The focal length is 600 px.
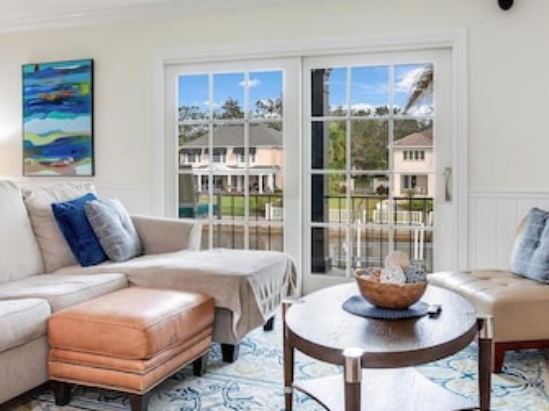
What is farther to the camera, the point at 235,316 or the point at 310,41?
the point at 310,41

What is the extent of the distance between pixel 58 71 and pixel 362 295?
382cm

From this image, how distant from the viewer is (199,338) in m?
2.88

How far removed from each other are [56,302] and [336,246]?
7.77ft

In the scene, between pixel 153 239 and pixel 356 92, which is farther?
pixel 356 92

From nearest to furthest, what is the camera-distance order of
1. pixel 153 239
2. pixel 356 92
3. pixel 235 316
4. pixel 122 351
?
pixel 122 351 < pixel 235 316 < pixel 153 239 < pixel 356 92

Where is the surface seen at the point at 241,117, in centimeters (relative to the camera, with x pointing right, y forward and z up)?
(-26, 476, 71)

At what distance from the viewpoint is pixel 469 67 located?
161 inches

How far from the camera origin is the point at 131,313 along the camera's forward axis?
251 centimetres

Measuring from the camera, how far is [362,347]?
1.96m

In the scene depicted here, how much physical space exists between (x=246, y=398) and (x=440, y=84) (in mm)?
2623

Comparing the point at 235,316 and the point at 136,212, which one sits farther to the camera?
the point at 136,212

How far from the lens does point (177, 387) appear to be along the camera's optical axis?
112 inches

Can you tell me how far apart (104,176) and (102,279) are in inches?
88.8

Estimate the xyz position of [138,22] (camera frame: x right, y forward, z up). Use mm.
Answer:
(-1129, 4940, 1526)

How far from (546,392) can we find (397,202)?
6.12 feet

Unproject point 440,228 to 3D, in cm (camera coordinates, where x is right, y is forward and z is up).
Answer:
(116, 427, -16)

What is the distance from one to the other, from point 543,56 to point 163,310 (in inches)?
117

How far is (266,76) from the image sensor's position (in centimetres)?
467

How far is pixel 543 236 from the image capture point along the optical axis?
334cm

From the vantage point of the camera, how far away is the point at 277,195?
4697mm

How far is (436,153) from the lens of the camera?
14.0 ft

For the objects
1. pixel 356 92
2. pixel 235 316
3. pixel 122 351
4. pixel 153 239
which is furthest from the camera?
pixel 356 92
